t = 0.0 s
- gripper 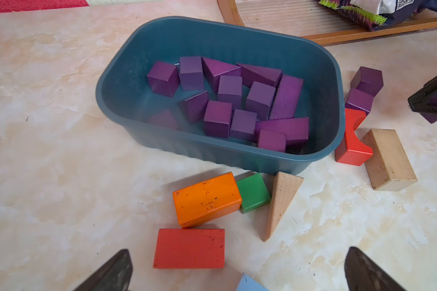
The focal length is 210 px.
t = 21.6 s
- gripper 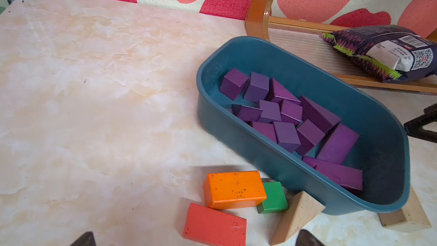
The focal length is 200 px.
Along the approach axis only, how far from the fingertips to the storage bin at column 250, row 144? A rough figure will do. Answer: 12 cm
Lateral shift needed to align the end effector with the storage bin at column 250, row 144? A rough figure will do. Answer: Right: 6 cm
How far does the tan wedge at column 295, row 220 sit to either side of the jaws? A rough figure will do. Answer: Right: 10 cm
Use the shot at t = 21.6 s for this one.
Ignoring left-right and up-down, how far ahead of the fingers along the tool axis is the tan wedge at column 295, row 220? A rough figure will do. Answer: 7 cm
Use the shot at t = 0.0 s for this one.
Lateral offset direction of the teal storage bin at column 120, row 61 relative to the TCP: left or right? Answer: Left
